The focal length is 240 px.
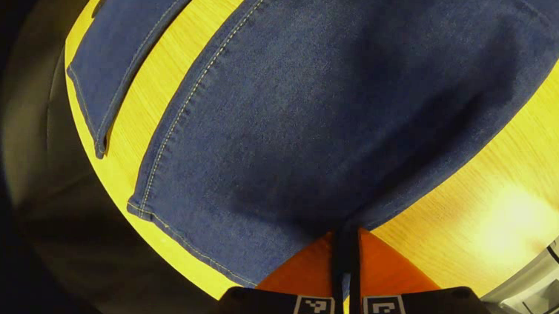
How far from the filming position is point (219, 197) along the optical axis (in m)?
0.167

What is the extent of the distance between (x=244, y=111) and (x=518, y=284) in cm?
29.0

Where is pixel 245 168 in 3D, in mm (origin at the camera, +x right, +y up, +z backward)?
(-22, -9, -154)

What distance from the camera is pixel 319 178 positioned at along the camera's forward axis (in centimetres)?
13.9

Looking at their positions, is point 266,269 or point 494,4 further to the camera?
point 266,269

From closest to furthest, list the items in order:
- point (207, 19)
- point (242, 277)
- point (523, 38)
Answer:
point (523, 38) < point (207, 19) < point (242, 277)

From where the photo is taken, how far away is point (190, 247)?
7.56 inches

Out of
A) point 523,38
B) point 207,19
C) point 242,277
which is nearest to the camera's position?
point 523,38

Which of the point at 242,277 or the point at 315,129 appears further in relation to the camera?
the point at 242,277

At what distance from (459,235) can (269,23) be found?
8.04 inches

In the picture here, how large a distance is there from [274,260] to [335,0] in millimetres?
205

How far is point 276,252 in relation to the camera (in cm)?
16.1

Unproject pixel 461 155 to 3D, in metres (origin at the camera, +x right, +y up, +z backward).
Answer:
(0.103, -0.001, -0.107)

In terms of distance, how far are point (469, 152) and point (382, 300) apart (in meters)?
0.107

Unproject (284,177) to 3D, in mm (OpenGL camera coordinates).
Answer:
(3, -14, -146)

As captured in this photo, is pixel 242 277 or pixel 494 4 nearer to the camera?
pixel 494 4

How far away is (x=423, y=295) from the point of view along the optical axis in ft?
0.186

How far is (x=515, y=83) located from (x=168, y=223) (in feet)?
0.962

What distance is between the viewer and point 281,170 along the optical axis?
5.75 inches

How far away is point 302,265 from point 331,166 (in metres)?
0.065

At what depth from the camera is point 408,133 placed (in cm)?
11.7

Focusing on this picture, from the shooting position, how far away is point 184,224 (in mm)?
186

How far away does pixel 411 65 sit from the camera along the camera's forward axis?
107 millimetres
